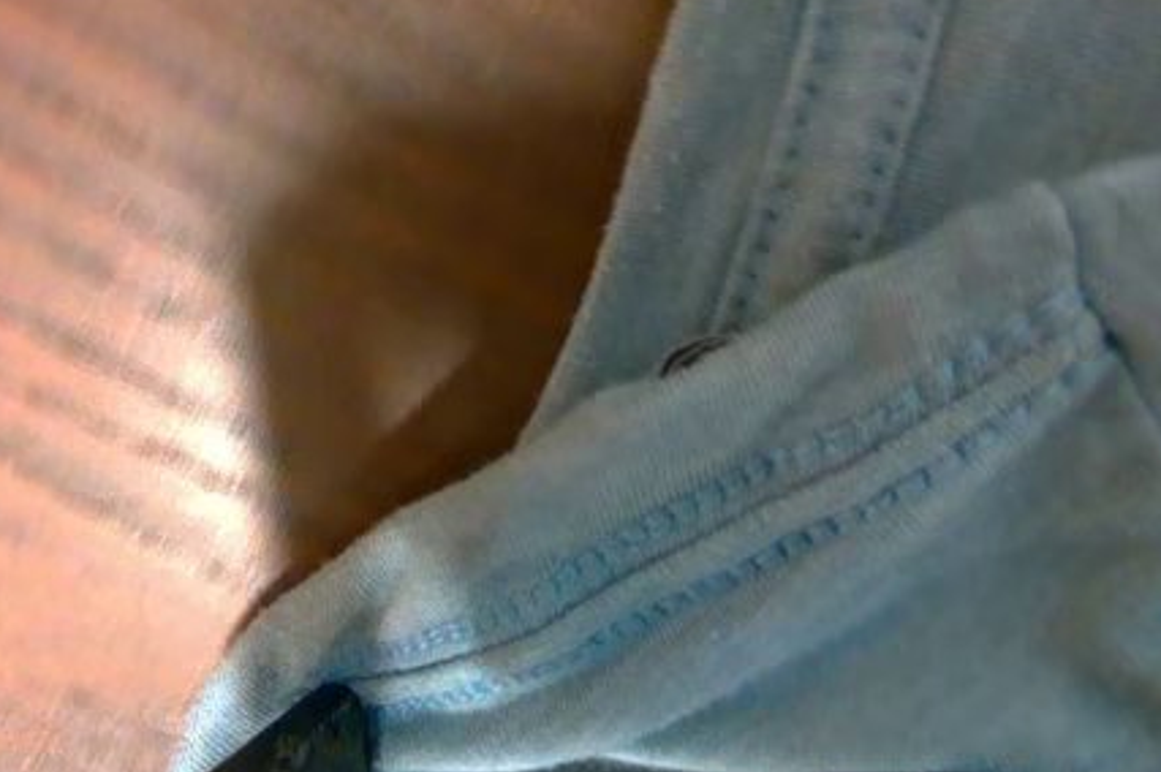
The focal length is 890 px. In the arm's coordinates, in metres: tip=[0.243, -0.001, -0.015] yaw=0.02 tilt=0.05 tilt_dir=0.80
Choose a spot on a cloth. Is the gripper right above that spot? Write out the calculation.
Cloth: at (1020, 525)
Going straight down, the gripper lands at: (594, 729)
Error right in the picture ≈ 0.037 m
Error up in the picture ≈ 0.030 m
Picture right, in the arm's axes = (cos(yaw), sin(yaw)) = (cos(0.02), sin(0.02)) = (1.000, 0.020)
Picture up, in the arm's axes = (-sin(yaw), cos(yaw)) = (-0.020, 1.000)
Move = error right × picture right + error up × picture up = 0.037 × (1.000, 0.020) + 0.030 × (-0.020, 1.000) = (0.036, 0.031) m
Goal = tip + move = (0.243, -0.001) + (0.036, 0.031) = (0.279, 0.030) m
Distance to move = √(0.036² + 0.031²) = 0.048 m
Lined up (within 0.02 m)? 0.048 ≥ 0.02, so no
